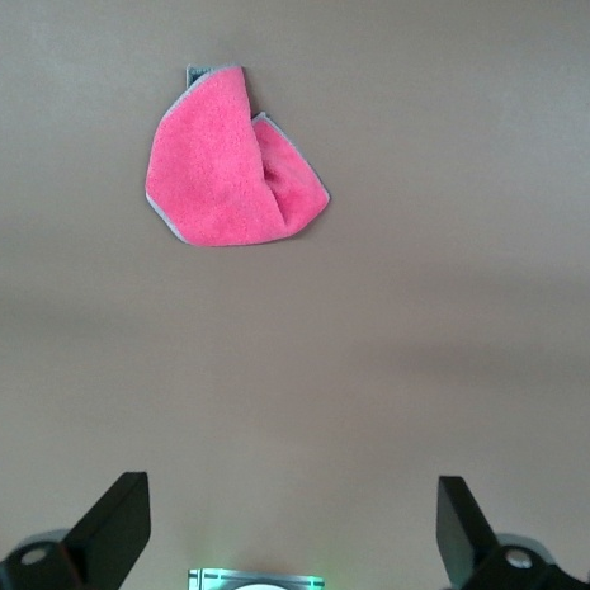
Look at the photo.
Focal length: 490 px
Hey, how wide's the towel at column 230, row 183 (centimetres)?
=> 16.1 centimetres
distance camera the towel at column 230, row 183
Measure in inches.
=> 20.3 inches
